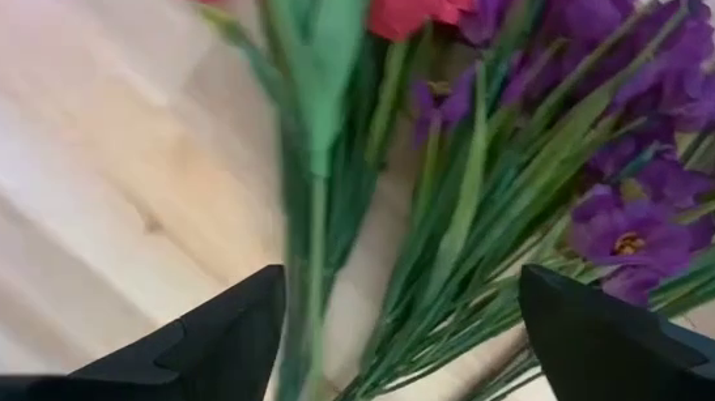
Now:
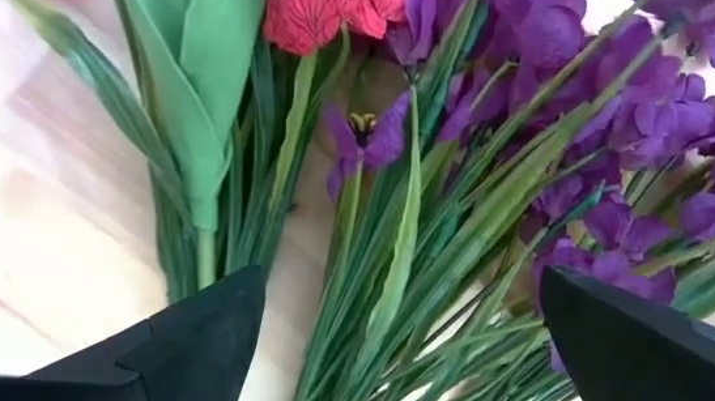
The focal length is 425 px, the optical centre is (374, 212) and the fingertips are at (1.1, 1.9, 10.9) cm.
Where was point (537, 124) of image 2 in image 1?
[585, 88]
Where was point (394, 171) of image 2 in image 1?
[464, 129]
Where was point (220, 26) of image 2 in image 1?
[337, 20]
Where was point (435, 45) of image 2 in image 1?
[499, 27]
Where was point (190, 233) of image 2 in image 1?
[306, 179]
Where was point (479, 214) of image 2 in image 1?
[533, 165]
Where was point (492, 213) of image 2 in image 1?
[544, 164]
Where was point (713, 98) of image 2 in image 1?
out of view
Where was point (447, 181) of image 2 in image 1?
[507, 135]
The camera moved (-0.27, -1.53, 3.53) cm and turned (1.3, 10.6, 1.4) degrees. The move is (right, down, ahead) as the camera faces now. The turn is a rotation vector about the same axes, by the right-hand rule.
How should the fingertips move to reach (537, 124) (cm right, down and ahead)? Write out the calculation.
Same point in image 1: (585, 88)
Lens distortion: small
Without the rotation = (585, 88) rotated by (-1.3, -10.6, -1.4) degrees = (491, 103)
Disparity in x = 491 - 537 = -46 px
Pixels from centre = 491 - 374 = 117 px
Depth = (focal length * move right - pixels from centre * move ahead) / disparity = (425 * (-0.27) - 117 * 3.53) / (-46) = (-114.75 - 413.01) / (-46) = -527.76 / (-46) = 11.5 cm
Right of the camera = (x - centre x) * depth / focal length = (537 - 374) * 11.5 / 425 = 4.4 cm
Down from the camera = (y - centre y) * depth / focal length = (124 - 212) * 11.5 / 425 = -2.4 cm
From the fingertips = (right, down, depth) - fingertips = (4.4, -2.4, 11.5) - (1.1, 1.9, 10.9) = (3.3, -4.3, 0.6) cm
Between the fingers? no
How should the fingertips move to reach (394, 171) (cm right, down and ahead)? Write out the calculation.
Same point in image 1: (464, 129)
Lens distortion: small
Without the rotation = (464, 129) rotated by (-1.3, -10.6, -1.4) degrees = (382, 139)
Disparity in y = 139 - 171 = -32 px
Pixels from centre = 139 - 212 = -73 px
Depth = (focal length * move down - pixels from centre * move ahead) / disparity = (425 * (-1.53) - (-73) * 3.53) / (-32) = (-650.25 - (-257.69)) / (-32) = -392.56 / (-32) = 12.3 cm
Right of the camera = (x - centre x) * depth / focal length = (394 - 374) * 12.3 / 425 = 0.6 cm
Down from the camera = (y - centre y) * depth / focal length = (171 - 212) * 12.3 / 425 = -1.2 cm
From the fingertips = (right, down, depth) - fingertips = (0.6, -1.2, 12.3) - (1.1, 1.9, 10.9) = (-0.5, -3.1, 1.4) cm
Between the fingers? no
